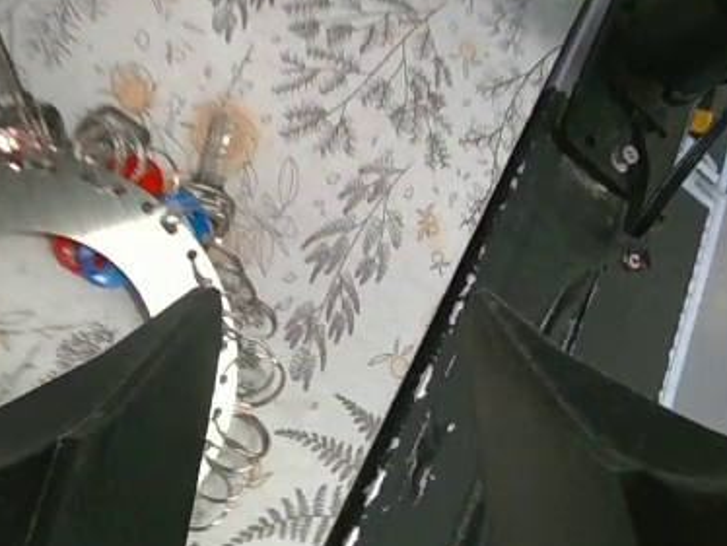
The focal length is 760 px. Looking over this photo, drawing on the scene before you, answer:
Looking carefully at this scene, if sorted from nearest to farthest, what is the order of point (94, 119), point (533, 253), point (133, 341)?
point (133, 341), point (94, 119), point (533, 253)

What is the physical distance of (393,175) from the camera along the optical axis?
0.33 meters

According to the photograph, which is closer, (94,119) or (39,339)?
(39,339)

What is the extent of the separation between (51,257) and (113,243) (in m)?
0.02

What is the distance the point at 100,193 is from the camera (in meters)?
0.26

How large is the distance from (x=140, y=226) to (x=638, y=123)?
0.26 metres

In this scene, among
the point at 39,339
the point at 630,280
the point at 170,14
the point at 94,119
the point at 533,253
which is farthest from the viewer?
the point at 630,280

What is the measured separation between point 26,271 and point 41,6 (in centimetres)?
9.9

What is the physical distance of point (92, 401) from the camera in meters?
0.09

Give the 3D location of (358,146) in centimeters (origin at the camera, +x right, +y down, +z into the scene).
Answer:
(-0.2, -5.5, 32.3)

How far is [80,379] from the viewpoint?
0.10 m

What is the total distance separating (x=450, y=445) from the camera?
315 millimetres

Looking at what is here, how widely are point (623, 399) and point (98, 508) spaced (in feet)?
0.20

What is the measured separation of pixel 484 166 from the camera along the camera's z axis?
356 mm

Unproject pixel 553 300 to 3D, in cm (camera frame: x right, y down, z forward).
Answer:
(8.8, 1.2, 35.5)

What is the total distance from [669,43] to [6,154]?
32.0cm

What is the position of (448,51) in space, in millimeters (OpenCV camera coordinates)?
(41, -108, 360)

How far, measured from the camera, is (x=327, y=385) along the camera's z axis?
29.4cm

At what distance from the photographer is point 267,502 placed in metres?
0.27

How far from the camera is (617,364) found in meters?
0.36

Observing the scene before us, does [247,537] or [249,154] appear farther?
[249,154]

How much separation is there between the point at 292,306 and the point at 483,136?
132 millimetres

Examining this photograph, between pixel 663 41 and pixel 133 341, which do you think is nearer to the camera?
pixel 133 341
